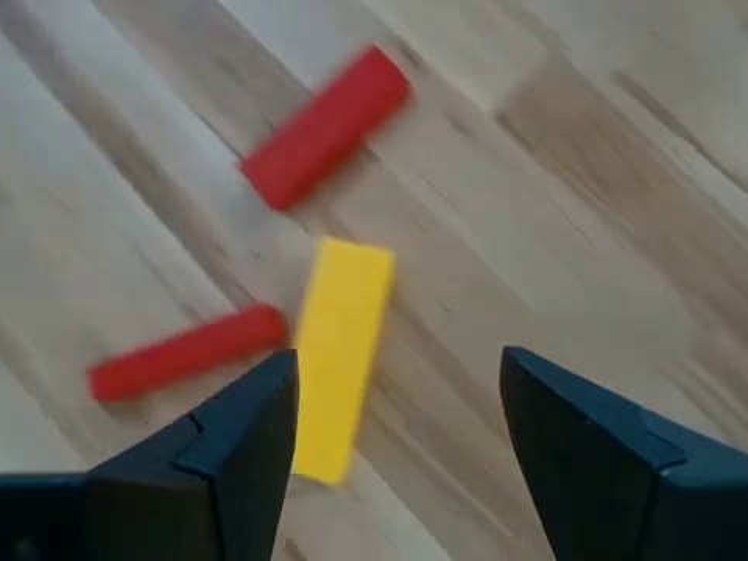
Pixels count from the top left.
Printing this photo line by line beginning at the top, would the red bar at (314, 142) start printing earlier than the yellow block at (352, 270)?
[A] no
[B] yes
B
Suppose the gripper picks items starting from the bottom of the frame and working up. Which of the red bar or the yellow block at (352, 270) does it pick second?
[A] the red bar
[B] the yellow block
A
